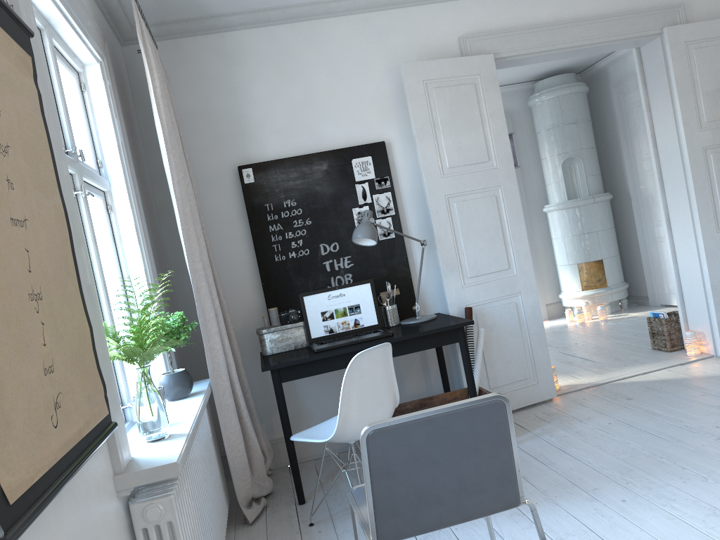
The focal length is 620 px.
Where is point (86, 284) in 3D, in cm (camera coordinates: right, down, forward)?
(-81, 1, 184)

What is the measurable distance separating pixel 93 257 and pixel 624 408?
3086mm

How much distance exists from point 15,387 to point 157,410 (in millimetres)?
954

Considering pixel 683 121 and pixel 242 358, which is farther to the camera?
pixel 683 121

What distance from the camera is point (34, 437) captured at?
1.22 metres

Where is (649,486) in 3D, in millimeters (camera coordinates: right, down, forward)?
(1252, 889, 2698)

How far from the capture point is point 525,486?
9.69 feet

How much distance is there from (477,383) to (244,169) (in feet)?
6.35

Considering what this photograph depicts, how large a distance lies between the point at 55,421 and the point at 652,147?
4.59 m

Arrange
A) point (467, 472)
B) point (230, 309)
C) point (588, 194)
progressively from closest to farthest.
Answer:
1. point (467, 472)
2. point (230, 309)
3. point (588, 194)

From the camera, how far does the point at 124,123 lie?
3307 millimetres

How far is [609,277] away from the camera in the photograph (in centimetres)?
695

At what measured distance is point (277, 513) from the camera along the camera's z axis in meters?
3.22

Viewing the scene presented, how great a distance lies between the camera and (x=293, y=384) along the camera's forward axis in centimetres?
399

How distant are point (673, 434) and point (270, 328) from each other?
2240 millimetres

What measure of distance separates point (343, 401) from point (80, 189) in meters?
1.37

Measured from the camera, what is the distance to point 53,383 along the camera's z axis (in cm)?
137

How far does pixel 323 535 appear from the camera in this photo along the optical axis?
9.39 ft

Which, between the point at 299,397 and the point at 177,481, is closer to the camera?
the point at 177,481

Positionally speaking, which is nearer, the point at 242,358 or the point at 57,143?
the point at 57,143

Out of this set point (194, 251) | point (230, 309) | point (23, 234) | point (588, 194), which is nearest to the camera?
point (23, 234)

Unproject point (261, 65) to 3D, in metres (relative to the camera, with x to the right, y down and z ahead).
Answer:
(-0.62, -1.36, 3.93)

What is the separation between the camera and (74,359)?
153 cm
